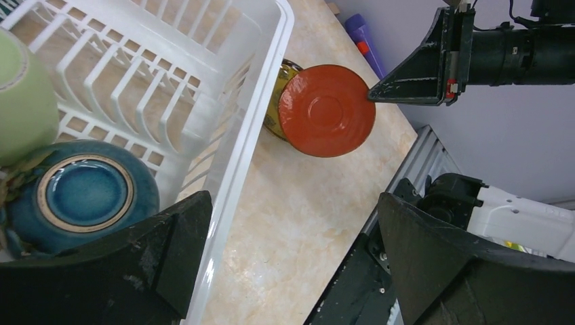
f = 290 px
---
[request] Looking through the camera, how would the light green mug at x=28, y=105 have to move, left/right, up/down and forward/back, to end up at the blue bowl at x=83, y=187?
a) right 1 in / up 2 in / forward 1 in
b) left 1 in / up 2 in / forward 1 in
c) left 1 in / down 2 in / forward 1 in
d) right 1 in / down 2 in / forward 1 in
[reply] d)
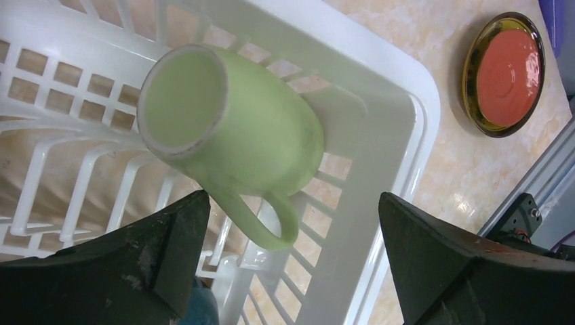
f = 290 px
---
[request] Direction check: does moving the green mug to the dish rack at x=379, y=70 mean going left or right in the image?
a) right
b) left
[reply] a)
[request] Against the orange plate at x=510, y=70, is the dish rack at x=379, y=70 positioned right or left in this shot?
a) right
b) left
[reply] b)
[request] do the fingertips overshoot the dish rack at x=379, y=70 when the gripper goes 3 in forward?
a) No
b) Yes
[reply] b)
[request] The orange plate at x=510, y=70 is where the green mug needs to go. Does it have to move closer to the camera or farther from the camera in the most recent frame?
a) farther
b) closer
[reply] a)
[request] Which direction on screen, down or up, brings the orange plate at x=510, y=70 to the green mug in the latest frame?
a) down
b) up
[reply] a)
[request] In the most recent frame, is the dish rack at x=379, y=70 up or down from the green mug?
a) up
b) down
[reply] a)
